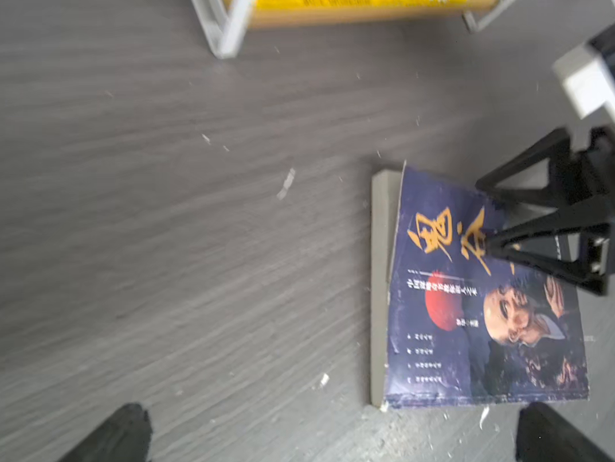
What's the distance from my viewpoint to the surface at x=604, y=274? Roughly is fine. It's about 24 cm away.
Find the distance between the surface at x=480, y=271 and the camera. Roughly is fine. Roughly 29 cm from the viewpoint.
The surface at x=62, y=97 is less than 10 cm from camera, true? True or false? false
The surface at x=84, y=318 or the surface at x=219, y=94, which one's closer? The surface at x=84, y=318 is nearer.
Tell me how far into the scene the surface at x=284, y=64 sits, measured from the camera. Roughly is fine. That's 28 cm.
